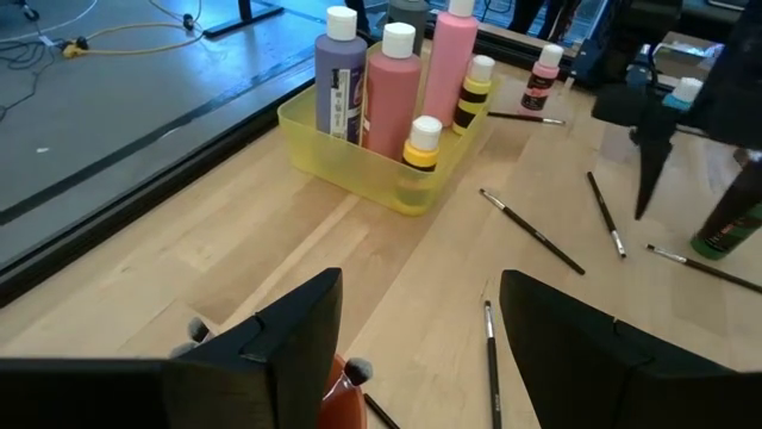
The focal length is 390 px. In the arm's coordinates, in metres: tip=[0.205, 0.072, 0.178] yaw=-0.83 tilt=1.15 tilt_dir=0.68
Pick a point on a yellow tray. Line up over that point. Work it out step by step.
Yellow tray: pixel (403, 188)
Spot straight below the gripper: below the picture
Error right in the picture ≈ 0.027 m
Error up in the picture ≈ 0.226 m
Picture right, in the arm's axes = (cos(yaw), sin(yaw)) = (cos(-0.83), sin(-0.83)) = (0.675, -0.738)
Picture up, in the arm's axes = (-sin(yaw), cos(yaw)) = (0.738, 0.675)
Move = error right · picture right + error up · picture up = 0.027 · (0.675, -0.738) + 0.226 · (0.738, 0.675) = (0.185, 0.133) m
Goal = tip + move = (0.205, 0.072) + (0.185, 0.133) = (0.390, 0.205) m
Length of the move = √(0.185² + 0.133²) = 0.228 m
Lined up to begin with (within 0.02 m)? 0.228 ≥ 0.02, so no
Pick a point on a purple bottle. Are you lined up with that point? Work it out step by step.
Purple bottle: pixel (339, 47)
Spot straight below the gripper: below the picture
Error right in the picture ≈ -0.045 m
Error up in the picture ≈ 0.297 m
Picture right, in the arm's axes = (cos(yaw), sin(yaw)) = (cos(-0.83), sin(-0.83)) = (0.675, -0.738)
Picture up, in the arm's axes = (-sin(yaw), cos(yaw)) = (0.738, 0.675)
Move = error right · picture right + error up · picture up = -0.045 · (0.675, -0.738) + 0.297 · (0.738, 0.675) = (0.189, 0.234) m
Goal = tip + move = (0.205, 0.072) + (0.189, 0.234) = (0.394, 0.306) m
Length of the move = √(0.189² + 0.234²) = 0.301 m
Lined up (within 0.02 m)? 0.301 ≥ 0.02, so no
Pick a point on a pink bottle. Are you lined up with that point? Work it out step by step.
Pink bottle: pixel (456, 29)
Spot straight below the gripper: below the picture
Error right in the picture ≈ 0.079 m
Error up in the picture ≈ 0.399 m
Picture right, in the arm's axes = (cos(yaw), sin(yaw)) = (cos(-0.83), sin(-0.83)) = (0.675, -0.738)
Picture up, in the arm's axes = (-sin(yaw), cos(yaw)) = (0.738, 0.675)
Move = error right · picture right + error up · picture up = 0.079 · (0.675, -0.738) + 0.399 · (0.738, 0.675) = (0.348, 0.211) m
Goal = tip + move = (0.205, 0.072) + (0.348, 0.211) = (0.553, 0.283) m
Length of the move = √(0.348² + 0.211²) = 0.407 m
Lined up (within 0.02 m)? 0.407 ≥ 0.02, so no
